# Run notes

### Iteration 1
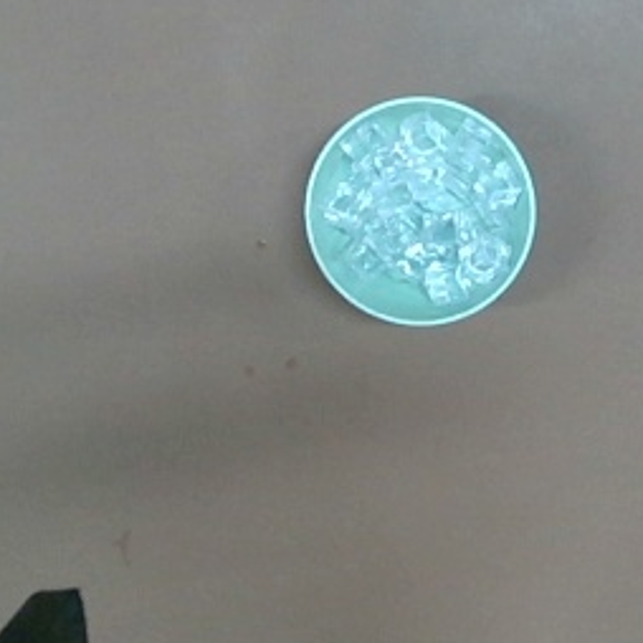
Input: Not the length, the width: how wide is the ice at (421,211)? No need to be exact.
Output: It measures about 10 centimeters.

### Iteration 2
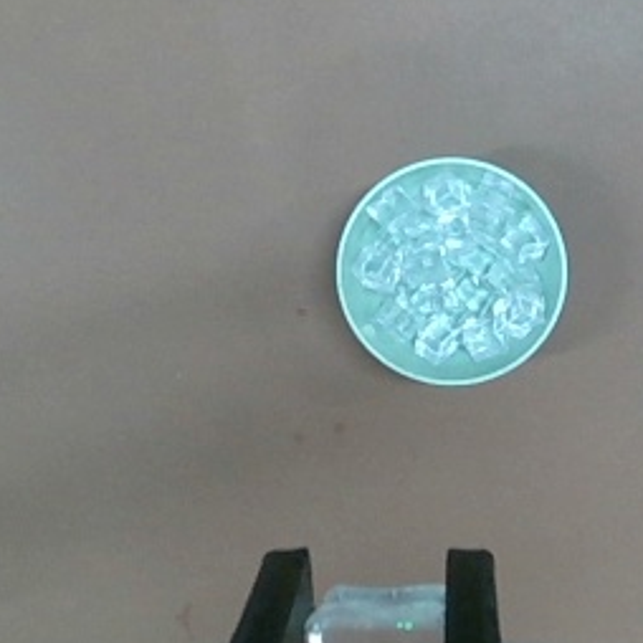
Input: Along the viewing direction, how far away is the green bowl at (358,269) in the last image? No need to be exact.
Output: It's 59 centimeters away.
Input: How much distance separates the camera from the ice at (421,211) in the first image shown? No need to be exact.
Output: Somewhere near 60 centimeters.
